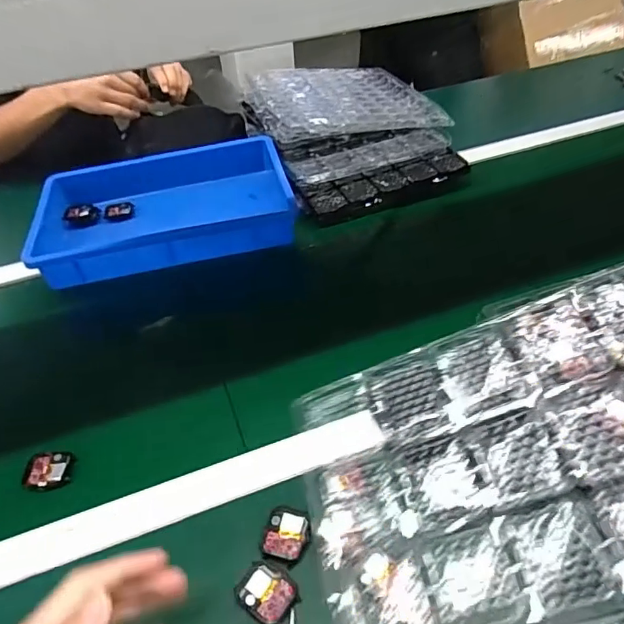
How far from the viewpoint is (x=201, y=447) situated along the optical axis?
1.992 feet

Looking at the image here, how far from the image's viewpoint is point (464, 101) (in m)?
1.431

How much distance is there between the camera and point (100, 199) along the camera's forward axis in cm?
83.0

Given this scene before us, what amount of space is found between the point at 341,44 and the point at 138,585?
1732mm

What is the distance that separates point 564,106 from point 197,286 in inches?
38.78

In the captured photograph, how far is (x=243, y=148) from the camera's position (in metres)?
0.857

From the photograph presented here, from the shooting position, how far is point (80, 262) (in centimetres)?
68.3

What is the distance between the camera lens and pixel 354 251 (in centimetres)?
92.6

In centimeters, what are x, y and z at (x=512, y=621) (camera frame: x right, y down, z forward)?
(10.8, 16.7, 27.3)

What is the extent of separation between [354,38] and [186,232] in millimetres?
1251

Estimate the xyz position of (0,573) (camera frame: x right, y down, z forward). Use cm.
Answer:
(-25.9, 21.8, 42.1)

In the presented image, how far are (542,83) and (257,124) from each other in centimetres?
78.1

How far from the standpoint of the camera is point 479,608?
0.281 metres

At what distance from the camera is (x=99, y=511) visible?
0.459m

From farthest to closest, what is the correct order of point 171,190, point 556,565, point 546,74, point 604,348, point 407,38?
point 407,38 → point 546,74 → point 171,190 → point 604,348 → point 556,565

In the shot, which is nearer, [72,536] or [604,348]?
[604,348]

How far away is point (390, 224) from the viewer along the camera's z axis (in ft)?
2.963

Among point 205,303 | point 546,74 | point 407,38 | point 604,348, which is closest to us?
point 604,348

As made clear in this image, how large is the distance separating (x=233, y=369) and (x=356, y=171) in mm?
437

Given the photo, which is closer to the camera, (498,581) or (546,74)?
(498,581)

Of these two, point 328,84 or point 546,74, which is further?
point 546,74

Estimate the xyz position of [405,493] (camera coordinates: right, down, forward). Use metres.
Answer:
(0.060, 0.117, 0.325)

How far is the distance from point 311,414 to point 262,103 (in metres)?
0.708
